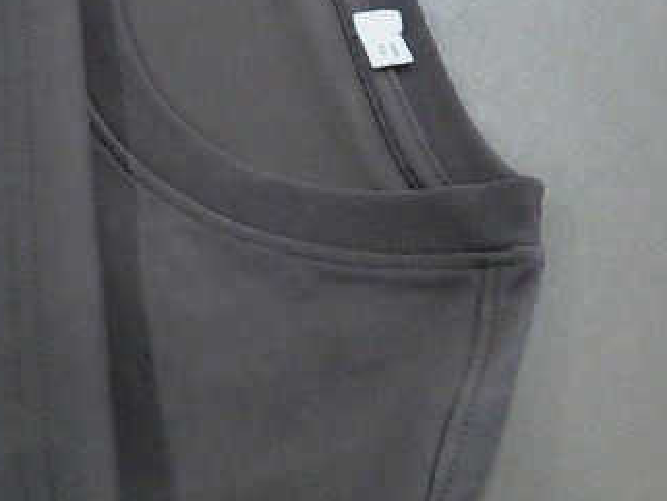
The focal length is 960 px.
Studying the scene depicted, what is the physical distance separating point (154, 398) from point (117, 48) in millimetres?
100

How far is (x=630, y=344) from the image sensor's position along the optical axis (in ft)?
0.760

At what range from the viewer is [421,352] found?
227 mm

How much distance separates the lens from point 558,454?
0.219 m

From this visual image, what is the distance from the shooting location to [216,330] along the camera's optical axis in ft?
0.740

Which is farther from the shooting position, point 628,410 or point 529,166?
point 529,166

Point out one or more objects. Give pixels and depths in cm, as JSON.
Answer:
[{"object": "collar", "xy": [346, 150], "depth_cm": 24.9}]

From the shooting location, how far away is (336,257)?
0.236 m

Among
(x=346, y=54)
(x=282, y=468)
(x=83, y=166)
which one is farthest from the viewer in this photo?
(x=346, y=54)

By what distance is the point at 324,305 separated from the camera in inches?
9.07

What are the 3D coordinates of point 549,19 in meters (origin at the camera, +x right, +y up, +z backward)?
(0.061, 0.065, -0.273)

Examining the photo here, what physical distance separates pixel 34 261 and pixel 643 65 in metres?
0.171

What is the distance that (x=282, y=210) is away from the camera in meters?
0.241

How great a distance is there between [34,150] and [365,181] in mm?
86

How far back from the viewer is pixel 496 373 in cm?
22.5

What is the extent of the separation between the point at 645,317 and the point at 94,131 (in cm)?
14.6

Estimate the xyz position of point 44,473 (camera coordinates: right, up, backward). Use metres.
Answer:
(-0.064, -0.049, -0.209)

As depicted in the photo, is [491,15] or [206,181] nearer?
[206,181]
